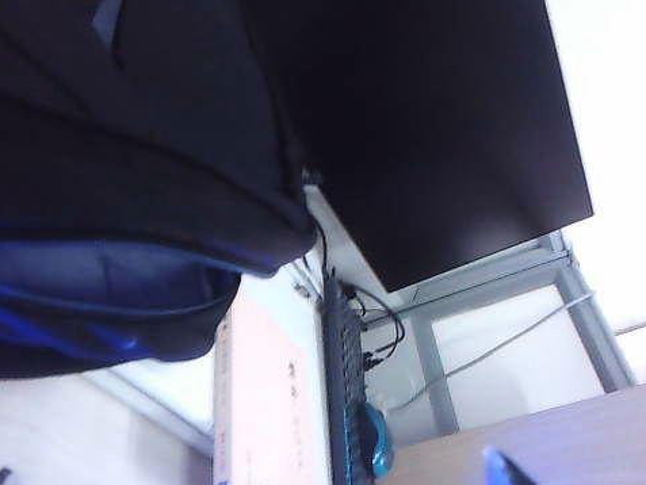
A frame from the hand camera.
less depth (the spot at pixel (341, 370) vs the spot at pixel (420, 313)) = spot at pixel (341, 370)
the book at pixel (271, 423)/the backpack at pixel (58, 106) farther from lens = book
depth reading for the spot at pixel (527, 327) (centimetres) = 106.6
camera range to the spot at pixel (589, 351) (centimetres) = 98.3
